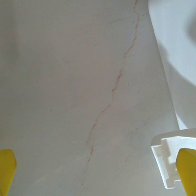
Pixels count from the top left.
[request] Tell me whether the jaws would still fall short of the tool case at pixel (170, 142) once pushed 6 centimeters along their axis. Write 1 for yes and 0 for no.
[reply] 0
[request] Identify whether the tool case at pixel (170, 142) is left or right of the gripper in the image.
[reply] right
